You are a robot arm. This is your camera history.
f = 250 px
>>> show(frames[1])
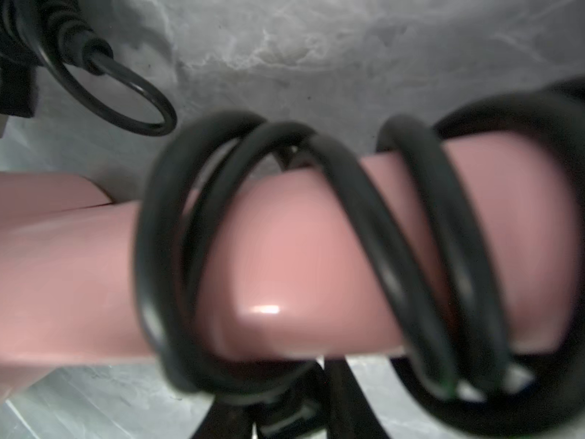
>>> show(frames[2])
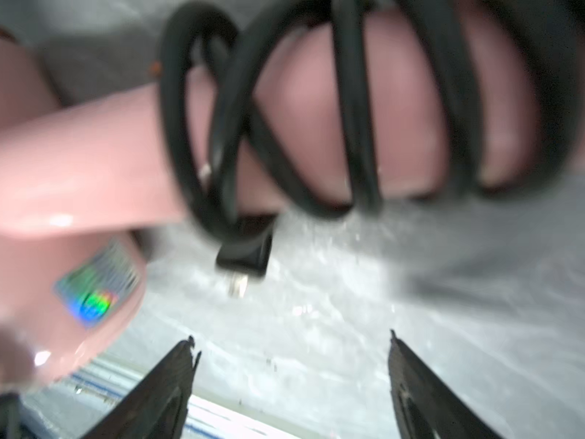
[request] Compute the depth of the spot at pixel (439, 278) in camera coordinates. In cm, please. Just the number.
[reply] 10.1
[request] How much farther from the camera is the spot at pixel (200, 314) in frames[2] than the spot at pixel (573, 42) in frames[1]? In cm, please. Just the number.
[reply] 9.1
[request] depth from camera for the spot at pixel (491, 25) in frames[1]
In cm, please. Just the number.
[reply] 7.2
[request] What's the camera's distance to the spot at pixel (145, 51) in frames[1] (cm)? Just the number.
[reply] 9.9
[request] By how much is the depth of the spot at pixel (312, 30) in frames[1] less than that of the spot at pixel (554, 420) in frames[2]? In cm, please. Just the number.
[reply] 3.9
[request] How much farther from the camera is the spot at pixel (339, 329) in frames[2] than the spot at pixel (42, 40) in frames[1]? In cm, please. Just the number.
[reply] 5.7
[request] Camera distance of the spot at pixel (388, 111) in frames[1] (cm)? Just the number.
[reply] 8.3
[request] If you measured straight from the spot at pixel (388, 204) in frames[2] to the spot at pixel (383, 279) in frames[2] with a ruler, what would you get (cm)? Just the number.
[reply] 3.4
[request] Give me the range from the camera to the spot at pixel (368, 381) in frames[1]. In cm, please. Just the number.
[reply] 10.9
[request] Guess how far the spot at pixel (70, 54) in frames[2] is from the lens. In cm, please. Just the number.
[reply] 9.5
